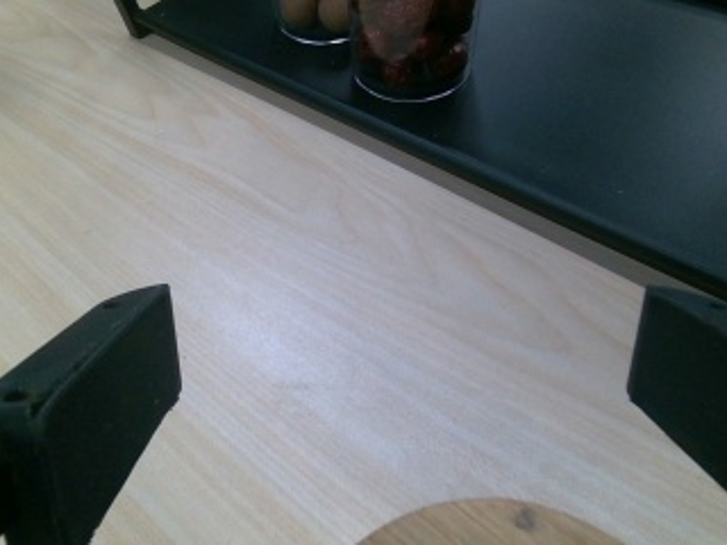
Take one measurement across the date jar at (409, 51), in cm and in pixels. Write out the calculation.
True size ~ 5.9 cm
Endpoints: (353, 51), (471, 51)
Size in the image = 471 - 353 = 118 px
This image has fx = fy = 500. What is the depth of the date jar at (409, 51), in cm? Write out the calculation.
Distance from the camera = focal length * true size / size in the image = 500 * 5.9 / 118 = 25.0 cm
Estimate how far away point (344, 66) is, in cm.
27.4
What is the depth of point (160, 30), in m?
0.301
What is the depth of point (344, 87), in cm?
26.4
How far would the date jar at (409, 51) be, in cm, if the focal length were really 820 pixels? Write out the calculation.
Distance from the camera = focal length * true size / size in the image = 820 * 5.9 / 118 = 41.0 cm
